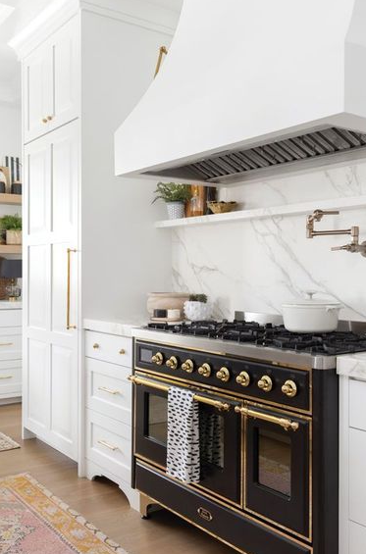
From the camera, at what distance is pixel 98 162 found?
3.34 m

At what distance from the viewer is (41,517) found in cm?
268

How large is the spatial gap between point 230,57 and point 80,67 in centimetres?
140

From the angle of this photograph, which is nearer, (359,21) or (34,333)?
(359,21)

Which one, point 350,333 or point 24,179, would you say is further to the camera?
point 24,179

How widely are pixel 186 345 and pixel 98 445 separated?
1.09m

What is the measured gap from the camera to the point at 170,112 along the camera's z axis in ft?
7.81

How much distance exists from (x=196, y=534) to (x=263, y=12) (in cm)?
206

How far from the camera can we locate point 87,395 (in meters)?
3.24

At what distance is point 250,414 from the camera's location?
6.61ft

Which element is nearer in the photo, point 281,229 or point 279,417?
point 279,417

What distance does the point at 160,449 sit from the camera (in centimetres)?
251

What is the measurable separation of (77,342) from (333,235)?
5.05 ft

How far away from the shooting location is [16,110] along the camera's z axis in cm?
571

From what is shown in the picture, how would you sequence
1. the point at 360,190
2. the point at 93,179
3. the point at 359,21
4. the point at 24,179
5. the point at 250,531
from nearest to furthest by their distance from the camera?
the point at 359,21
the point at 250,531
the point at 360,190
the point at 93,179
the point at 24,179

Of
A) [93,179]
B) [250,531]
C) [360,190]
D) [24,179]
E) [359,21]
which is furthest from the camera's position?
[24,179]

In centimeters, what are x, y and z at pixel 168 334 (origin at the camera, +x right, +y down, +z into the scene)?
(-6, 24, 248)

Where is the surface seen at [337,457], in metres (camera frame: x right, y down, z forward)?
(0.47, 0.55, 1.80)

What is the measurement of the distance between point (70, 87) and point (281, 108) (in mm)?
1887

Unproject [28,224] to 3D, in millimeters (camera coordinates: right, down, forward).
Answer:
(-1016, -348, 3944)

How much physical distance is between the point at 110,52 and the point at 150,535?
8.27 feet

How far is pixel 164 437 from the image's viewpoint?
252cm

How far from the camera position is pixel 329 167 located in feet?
8.49
